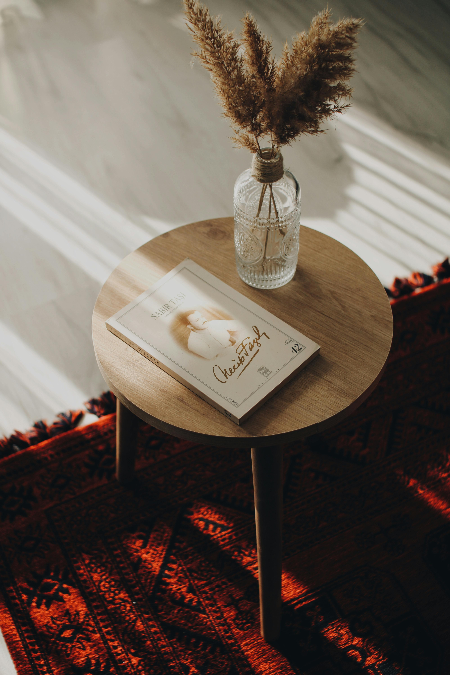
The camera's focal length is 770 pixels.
straight-line distance the round wooden side table at (291, 410) to the book spine at (172, 374):
0.15 metres
the textured glass vase at (266, 222) z distance from camera:
0.92 metres
the textured glass vase at (266, 222)_width:
0.08 metres
